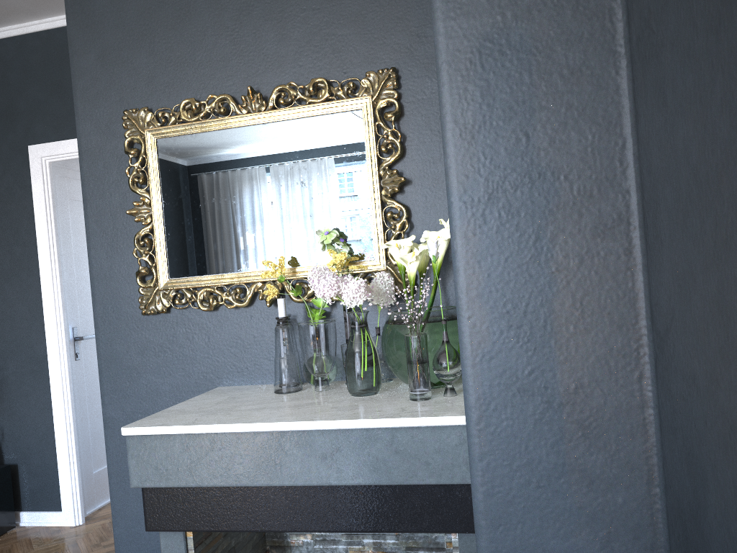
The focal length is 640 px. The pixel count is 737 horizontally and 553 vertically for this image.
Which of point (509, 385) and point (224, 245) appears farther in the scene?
point (224, 245)

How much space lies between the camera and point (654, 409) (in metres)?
1.00

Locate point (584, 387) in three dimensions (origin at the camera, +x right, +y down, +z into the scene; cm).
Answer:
(35, 16, 103)

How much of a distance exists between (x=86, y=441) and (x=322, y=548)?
241 cm

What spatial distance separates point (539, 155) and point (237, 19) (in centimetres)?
166

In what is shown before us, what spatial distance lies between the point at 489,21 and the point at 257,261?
143cm

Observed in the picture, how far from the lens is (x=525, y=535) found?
1.05m

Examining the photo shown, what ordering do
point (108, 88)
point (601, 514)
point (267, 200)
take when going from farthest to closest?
1. point (108, 88)
2. point (267, 200)
3. point (601, 514)

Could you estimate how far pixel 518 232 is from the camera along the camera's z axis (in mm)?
1040

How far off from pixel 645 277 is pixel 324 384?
1.27 metres

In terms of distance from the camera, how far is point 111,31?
2412mm

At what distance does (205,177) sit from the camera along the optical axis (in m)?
2.33

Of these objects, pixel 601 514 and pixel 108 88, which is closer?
pixel 601 514

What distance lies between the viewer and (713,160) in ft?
2.08

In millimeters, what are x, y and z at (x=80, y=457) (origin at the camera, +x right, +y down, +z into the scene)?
(-1779, 1057, 3948)

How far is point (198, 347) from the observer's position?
7.80 ft

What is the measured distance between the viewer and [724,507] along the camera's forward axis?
0.69 meters

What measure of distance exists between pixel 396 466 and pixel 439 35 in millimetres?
1027

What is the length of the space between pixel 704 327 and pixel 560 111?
453mm

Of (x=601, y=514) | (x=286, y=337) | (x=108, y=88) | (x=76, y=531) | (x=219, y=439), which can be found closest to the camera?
(x=601, y=514)

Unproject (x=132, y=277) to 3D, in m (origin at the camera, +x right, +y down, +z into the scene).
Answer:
(-0.90, -0.03, 2.43)

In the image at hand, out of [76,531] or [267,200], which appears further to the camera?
[76,531]

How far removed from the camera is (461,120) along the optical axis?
1.06 m
